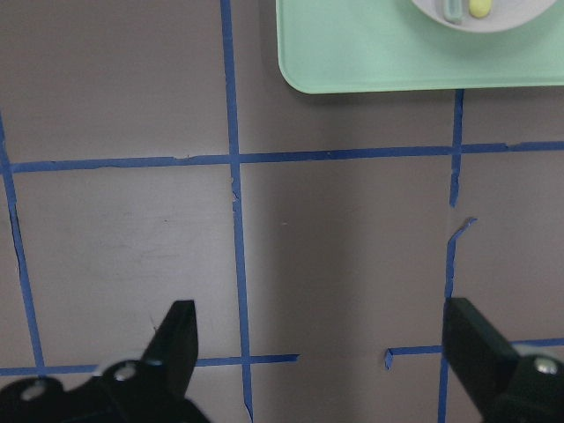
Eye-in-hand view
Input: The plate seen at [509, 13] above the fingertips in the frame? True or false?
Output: True.
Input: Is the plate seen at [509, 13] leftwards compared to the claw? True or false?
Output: False
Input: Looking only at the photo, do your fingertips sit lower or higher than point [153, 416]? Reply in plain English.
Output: In the photo, the fingertips appear higher than point [153, 416].
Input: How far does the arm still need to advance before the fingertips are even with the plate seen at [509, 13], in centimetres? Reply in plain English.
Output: Projected onto the approach axis, the distance from the fingertips to the plate seen at [509, 13] comes to 30 cm.
